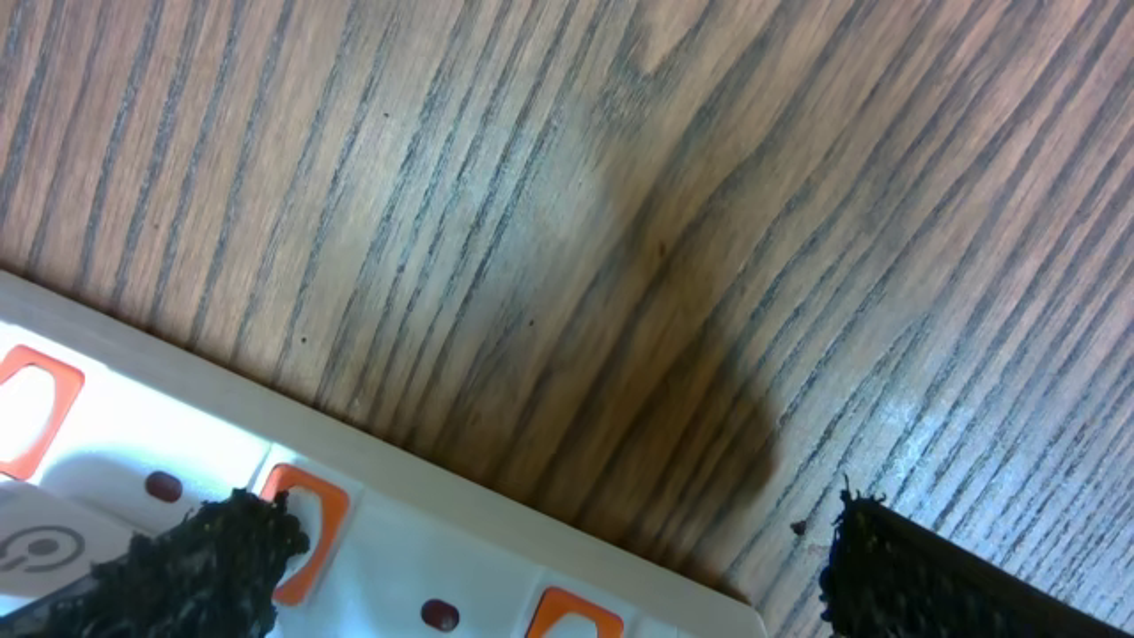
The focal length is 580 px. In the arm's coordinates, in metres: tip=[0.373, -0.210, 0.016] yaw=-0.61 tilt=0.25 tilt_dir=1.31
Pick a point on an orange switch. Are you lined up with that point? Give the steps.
Orange switch: at (330, 504)
Spot straight below the gripper: (572, 460)
Error right in the image ~ -0.044 m
Error up in the image ~ -0.002 m
Image right, in the arm's axes = (cos(yaw), sin(yaw)) = (cos(-0.61), sin(-0.61)) = (0.820, -0.573)
Image up, in the arm's axes = (-sin(yaw), cos(yaw)) = (0.573, 0.820)
Move = error right * image right + error up * image up = -0.044 * (0.820, -0.573) + (-0.002) * (0.573, 0.820) = (-0.037, 0.024) m
Target = tip + move = (0.373, -0.210) + (-0.037, 0.024) = (0.336, -0.186) m
Distance to move = sqrt((-0.037)**2 + 0.024**2) = 0.044 m
Lined up (within 0.02 m)? 0.044 >= 0.02, so no
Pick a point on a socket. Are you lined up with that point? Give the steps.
Socket: at (443, 541)
Spot straight below the gripper: (572, 460)
Error right in the image ~ -0.022 m
Error up in the image ~ -0.008 m
Image right, in the arm's axes = (cos(yaw), sin(yaw)) = (cos(-0.61), sin(-0.61)) = (0.820, -0.573)
Image up, in the arm's axes = (-sin(yaw), cos(yaw)) = (0.573, 0.820)
Move = error right * image right + error up * image up = -0.022 * (0.820, -0.573) + (-0.008) * (0.573, 0.820) = (-0.023, 0.006) m
Target = tip + move = (0.373, -0.210) + (-0.023, 0.006) = (0.350, -0.204) m
Distance to move = sqrt((-0.023)**2 + 0.006**2) = 0.024 m
Lined up (within 0.02 m)? 0.024 >= 0.02, so no
